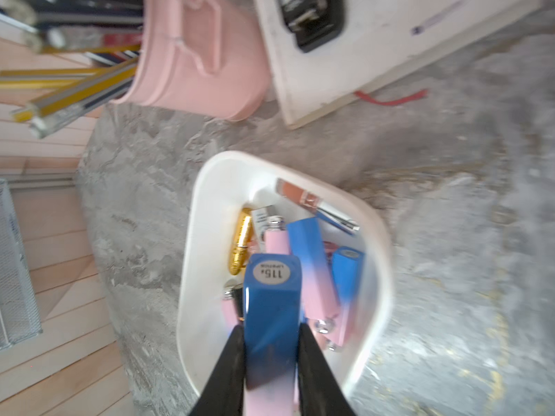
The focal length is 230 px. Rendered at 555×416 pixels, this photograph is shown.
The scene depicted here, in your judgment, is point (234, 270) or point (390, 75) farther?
point (234, 270)

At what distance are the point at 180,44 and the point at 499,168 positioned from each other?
7.95 inches

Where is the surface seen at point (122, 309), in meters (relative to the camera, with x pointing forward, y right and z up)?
(0.561, -0.378, -0.231)

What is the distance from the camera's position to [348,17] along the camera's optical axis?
0.507 feet

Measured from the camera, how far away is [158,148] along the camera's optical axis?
0.358 m

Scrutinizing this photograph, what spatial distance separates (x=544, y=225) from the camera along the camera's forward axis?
0.129 metres

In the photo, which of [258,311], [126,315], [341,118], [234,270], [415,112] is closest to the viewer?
[258,311]

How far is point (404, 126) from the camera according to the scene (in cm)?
16.0

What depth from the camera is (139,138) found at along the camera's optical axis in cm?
39.1

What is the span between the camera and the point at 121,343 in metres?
0.602

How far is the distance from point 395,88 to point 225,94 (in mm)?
130

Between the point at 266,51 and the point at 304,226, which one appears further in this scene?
the point at 266,51

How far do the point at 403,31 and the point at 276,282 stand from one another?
15.5 cm

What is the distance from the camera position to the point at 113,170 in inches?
18.86

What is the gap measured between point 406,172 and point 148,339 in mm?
560

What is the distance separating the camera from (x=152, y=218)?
1.319 ft

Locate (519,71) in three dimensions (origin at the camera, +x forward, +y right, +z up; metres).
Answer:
(0.126, 0.129, 0.068)
